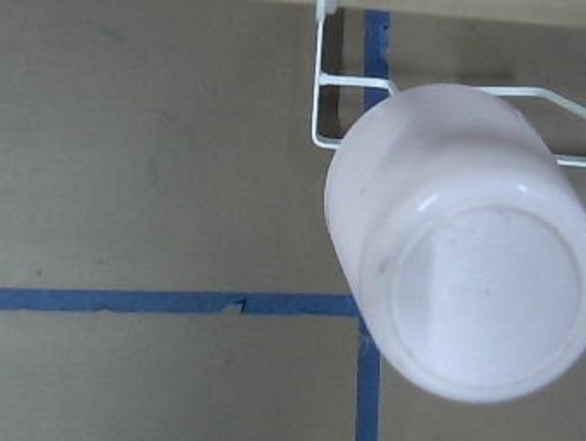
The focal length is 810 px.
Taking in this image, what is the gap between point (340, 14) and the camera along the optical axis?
321 millimetres

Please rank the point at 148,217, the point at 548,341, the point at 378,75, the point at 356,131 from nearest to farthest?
the point at 548,341 → the point at 356,131 → the point at 378,75 → the point at 148,217

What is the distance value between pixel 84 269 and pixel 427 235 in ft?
0.708

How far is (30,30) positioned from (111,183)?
0.230ft

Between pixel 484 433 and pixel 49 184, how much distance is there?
0.220m

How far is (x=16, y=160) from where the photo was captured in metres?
0.346

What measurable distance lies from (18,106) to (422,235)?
221 mm

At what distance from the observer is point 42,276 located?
0.359 m

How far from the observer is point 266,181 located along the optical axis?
34.2cm

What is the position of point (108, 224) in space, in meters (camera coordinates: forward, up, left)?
(0.351, -0.002, 0.078)

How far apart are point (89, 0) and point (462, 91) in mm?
170

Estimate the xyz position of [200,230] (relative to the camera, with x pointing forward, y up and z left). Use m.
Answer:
(0.349, -0.004, 0.039)

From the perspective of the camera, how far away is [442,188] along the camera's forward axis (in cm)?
17.8

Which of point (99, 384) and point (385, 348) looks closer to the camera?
point (385, 348)

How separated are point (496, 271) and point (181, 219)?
0.635 ft

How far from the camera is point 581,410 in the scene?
1.183 ft

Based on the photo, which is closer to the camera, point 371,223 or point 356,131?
point 371,223

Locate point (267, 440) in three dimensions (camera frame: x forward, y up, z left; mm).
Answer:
(374, -99, 11)

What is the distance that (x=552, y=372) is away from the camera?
185 mm

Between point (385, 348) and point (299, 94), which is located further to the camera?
point (299, 94)

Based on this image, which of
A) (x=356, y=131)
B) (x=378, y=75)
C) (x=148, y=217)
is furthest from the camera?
(x=148, y=217)

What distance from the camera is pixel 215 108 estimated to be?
0.335 metres

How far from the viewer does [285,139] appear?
1.104ft
